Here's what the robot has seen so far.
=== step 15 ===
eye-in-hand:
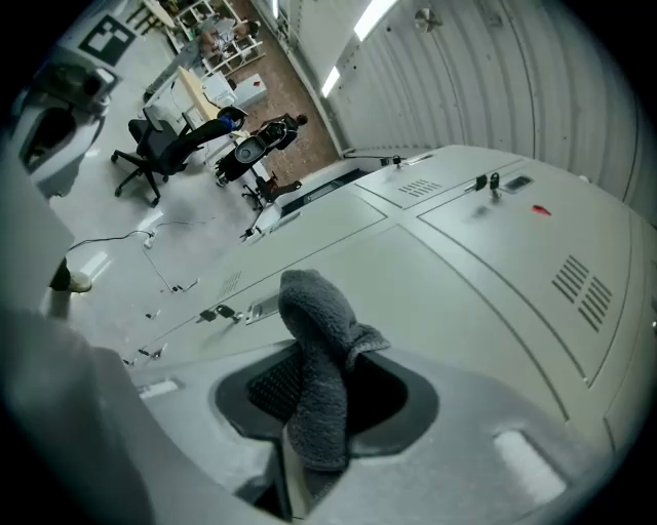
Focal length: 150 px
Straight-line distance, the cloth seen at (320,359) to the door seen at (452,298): 11.7 centimetres.
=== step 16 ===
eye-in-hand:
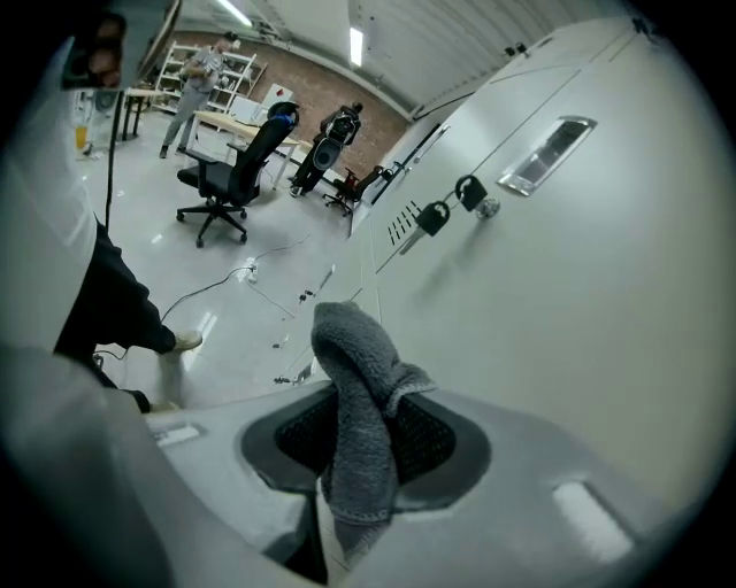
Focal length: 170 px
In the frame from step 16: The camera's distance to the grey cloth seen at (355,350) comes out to 9.0 centimetres.
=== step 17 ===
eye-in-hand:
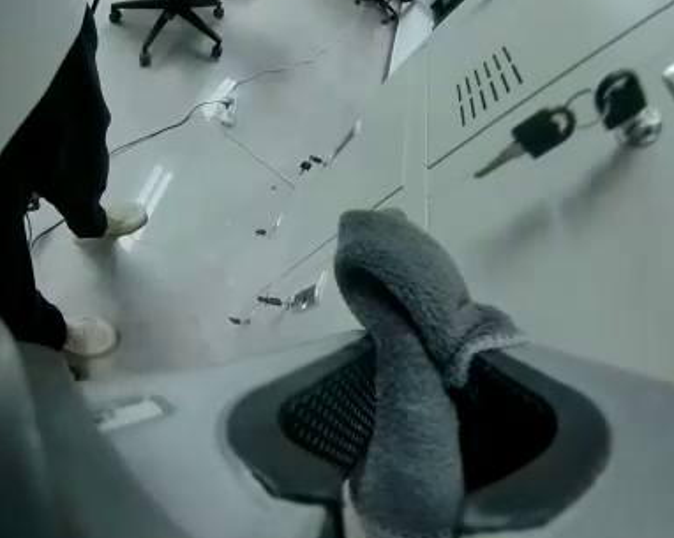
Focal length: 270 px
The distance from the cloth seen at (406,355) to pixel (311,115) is 161.4 centimetres.
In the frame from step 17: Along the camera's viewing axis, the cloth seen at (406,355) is 9.1 centimetres out.
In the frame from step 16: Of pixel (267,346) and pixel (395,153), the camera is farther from pixel (395,153).
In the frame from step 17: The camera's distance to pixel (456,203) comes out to 16.2 centimetres.
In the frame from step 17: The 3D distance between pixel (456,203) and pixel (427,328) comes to 11.0 centimetres.
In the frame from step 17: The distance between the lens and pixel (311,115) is 141.2 centimetres.
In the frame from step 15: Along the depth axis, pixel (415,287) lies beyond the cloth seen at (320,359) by 5.4 centimetres.
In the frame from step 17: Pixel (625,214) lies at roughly 6.4 centimetres from the camera.
